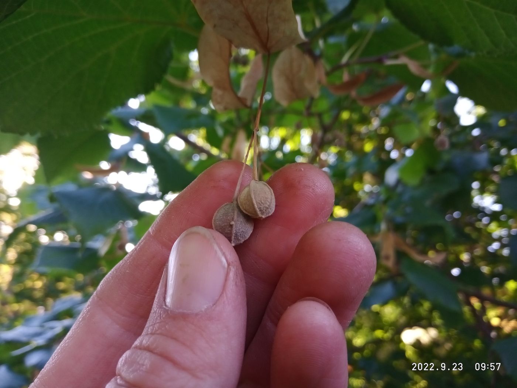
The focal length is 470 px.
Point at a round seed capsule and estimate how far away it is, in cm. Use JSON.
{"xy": [232, 223], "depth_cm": 9.4}
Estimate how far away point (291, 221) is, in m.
0.103
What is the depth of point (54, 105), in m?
0.111
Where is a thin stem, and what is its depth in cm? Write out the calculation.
Pixel: (254, 133)
Endpoints: (234, 200), (270, 55)
Size in the image = √((270 − 234)² + (200 − 55)²) = 149 px
True size ≈ 3.0 cm
Depth = focal length × true size ÷ size in the image = 470 × 3.0 ÷ 149 = 9.5 cm
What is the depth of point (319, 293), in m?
0.090
